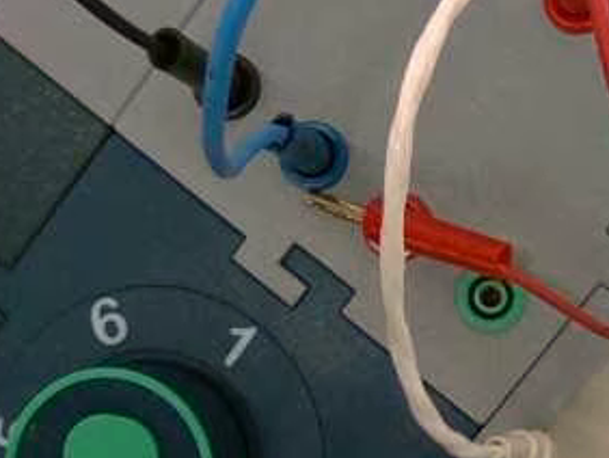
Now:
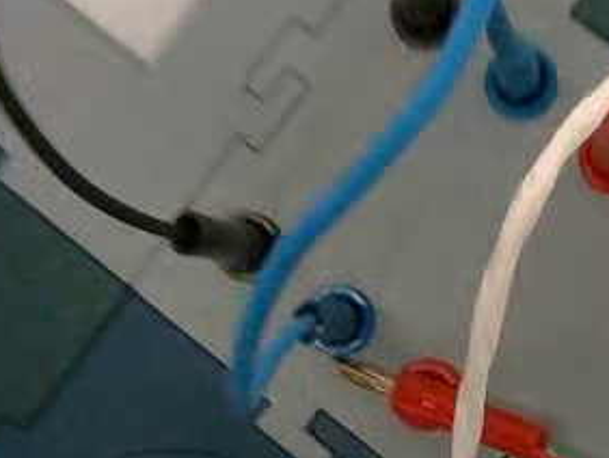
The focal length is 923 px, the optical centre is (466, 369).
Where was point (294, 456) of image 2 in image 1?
[270, 289]
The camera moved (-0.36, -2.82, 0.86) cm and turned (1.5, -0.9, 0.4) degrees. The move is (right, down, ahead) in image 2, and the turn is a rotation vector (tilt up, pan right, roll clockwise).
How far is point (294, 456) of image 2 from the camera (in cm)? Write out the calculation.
Match in image 1: (270, 289)
Lens distortion: small
With the camera's turn undone = (270, 289) rotated by (-1.5, 0.9, -0.4) degrees = (285, 315)
Shift in y = 315 - 456 = -141 px
Pixels from centre = 315 - 369 = -54 px
Depth = (focal length · move down - pixels from centre · move ahead) / shift = (923 · (-2.82) - (-54) · 0.86) / (-141) = (-2602.86 - (-46.44)) / (-141) = -2556.42 / (-141) = 18.1 cm
